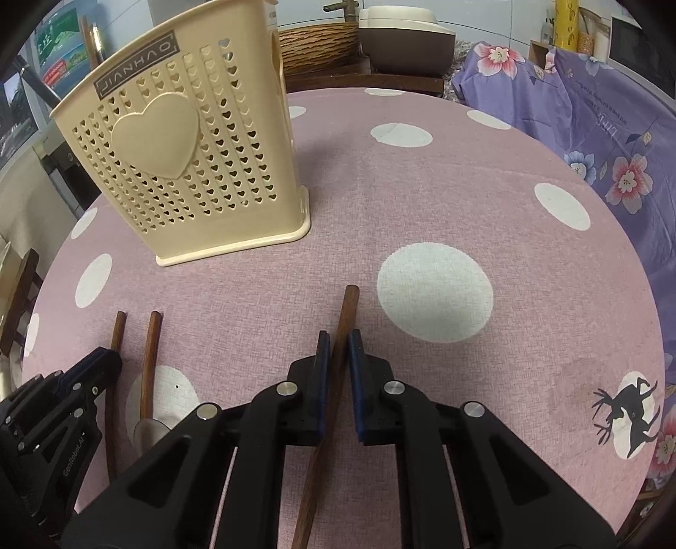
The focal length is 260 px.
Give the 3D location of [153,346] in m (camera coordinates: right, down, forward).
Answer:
(-0.120, 0.048, 0.132)

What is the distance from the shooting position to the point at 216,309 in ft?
0.490

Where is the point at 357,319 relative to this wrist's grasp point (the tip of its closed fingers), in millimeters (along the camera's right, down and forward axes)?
(9, -11, 8)

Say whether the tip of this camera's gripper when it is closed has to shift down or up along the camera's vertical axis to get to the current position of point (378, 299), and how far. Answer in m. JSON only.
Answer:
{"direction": "up", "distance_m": 0.022}

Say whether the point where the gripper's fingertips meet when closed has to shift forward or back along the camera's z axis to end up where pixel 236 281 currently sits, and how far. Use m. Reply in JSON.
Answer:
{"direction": "forward", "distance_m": 0.031}

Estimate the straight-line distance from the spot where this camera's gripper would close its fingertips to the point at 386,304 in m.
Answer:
0.034

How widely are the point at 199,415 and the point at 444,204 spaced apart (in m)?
0.198

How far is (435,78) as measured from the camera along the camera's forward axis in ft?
1.507

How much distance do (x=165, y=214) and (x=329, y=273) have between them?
0.384 ft

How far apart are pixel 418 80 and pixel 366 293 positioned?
592 millimetres

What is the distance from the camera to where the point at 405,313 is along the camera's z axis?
0.137 meters

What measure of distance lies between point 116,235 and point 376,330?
30.0 cm

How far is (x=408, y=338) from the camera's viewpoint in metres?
0.128

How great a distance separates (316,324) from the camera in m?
0.138

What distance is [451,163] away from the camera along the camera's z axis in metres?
0.219

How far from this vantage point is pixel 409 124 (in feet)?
0.909

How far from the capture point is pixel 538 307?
12.6 cm

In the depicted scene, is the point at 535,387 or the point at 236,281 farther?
the point at 236,281

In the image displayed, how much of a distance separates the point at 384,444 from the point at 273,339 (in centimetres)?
8.6

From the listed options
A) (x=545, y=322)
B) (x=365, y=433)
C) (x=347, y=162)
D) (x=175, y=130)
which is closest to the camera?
(x=365, y=433)

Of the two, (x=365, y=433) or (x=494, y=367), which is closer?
(x=365, y=433)

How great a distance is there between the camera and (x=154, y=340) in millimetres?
135

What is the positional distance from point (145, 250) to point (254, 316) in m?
0.145

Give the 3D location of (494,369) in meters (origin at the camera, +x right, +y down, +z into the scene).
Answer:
(0.081, 0.051, 0.111)

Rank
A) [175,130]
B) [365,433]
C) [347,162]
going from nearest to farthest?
[365,433] → [175,130] → [347,162]

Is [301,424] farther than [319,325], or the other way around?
[319,325]

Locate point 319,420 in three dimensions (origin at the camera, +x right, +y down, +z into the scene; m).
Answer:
(-0.006, 0.043, 0.067)
